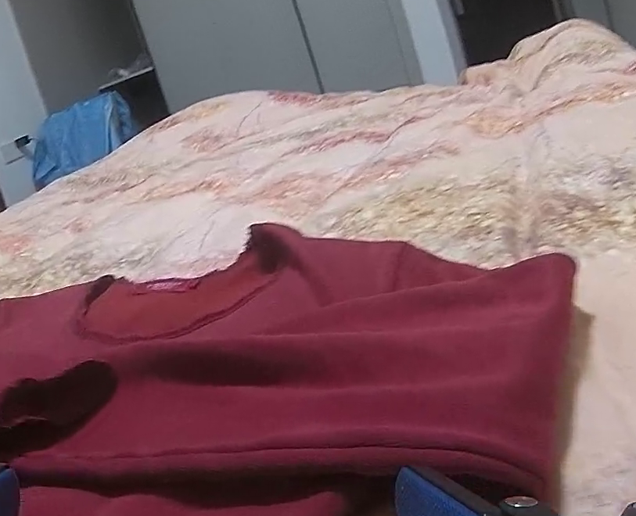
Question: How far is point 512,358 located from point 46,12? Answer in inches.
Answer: ~132.0 in

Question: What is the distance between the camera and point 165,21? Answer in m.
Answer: ~2.837 m

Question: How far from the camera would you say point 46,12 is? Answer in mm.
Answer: ~2817 mm

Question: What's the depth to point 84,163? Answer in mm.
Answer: ~2585 mm

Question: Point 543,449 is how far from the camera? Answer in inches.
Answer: ~6.5 in

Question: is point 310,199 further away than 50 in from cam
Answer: nope

